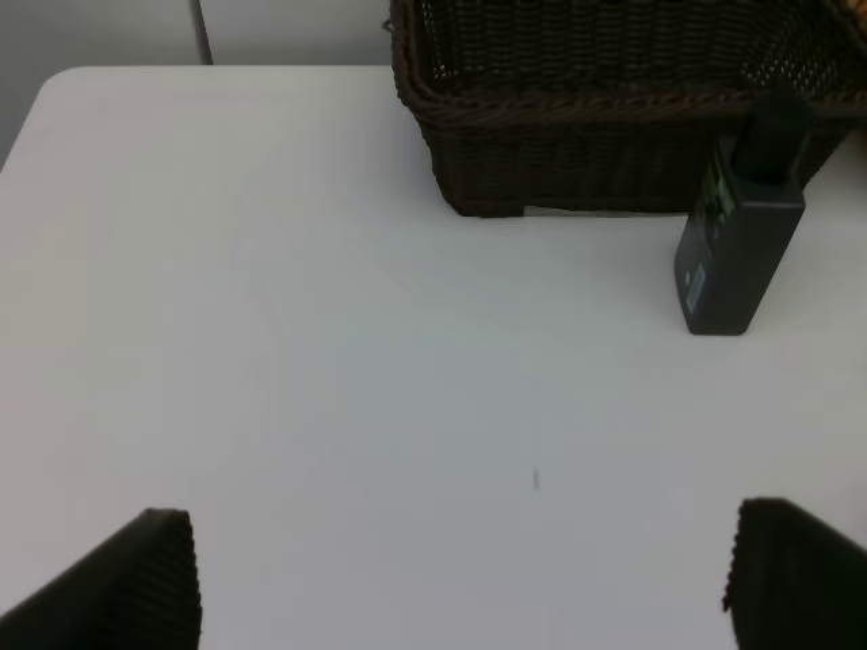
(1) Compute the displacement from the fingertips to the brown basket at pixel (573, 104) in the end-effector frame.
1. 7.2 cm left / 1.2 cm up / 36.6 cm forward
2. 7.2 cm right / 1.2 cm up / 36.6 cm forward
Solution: 2. 7.2 cm right / 1.2 cm up / 36.6 cm forward
